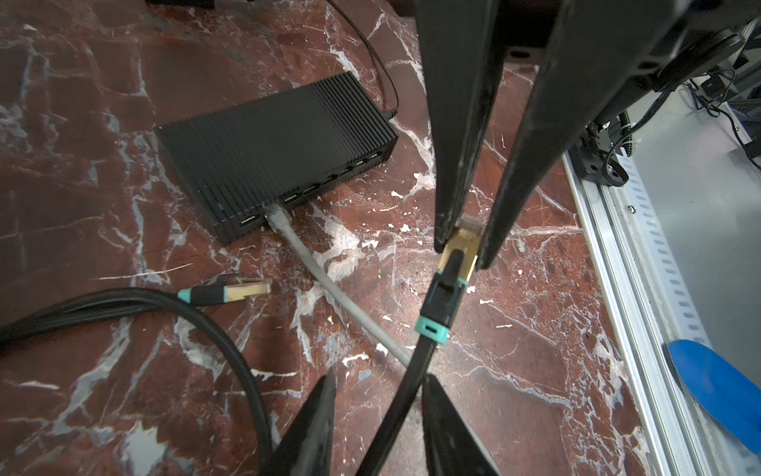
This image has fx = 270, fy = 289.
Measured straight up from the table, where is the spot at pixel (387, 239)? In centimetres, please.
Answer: 0.0
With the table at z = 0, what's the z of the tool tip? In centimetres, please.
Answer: 7.2
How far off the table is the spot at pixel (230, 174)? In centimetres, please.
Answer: 2.7
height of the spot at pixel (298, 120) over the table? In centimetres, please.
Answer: 2.6
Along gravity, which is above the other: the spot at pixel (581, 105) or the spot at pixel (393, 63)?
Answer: spot at pixel (581, 105)
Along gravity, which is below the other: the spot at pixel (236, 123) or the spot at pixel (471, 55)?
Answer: spot at pixel (236, 123)
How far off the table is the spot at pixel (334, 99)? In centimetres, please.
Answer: 2.6
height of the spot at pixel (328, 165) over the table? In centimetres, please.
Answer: 2.6
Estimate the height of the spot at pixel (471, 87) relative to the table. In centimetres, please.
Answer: 13.3
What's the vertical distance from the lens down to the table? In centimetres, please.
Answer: 17.3
